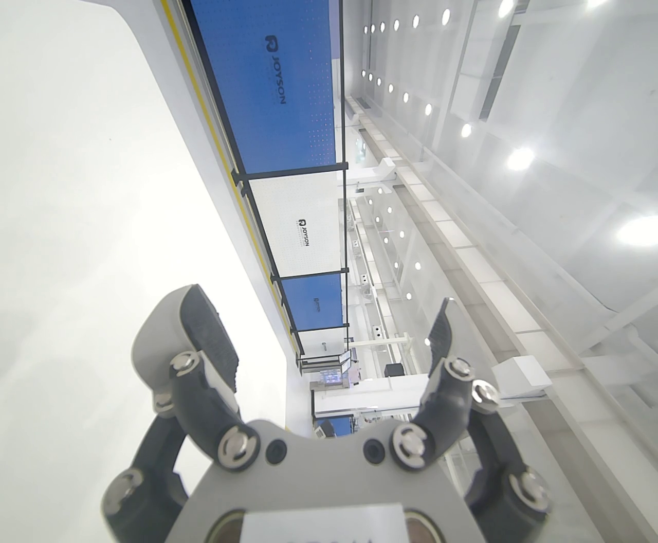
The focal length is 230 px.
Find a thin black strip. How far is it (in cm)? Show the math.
Location: (336, 166)
Endpoints: (239, 177), (348, 165)
Size in pixels = √((348 − 239)² + (177 − 165)²) = 110 px
True size ≈ 98.2 cm
Depth = focal length × true size / size in pixels = 230 × 98.2 / 110 = 205.3 cm
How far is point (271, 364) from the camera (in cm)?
76.2
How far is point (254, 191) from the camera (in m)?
2.151
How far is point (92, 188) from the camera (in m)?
0.213
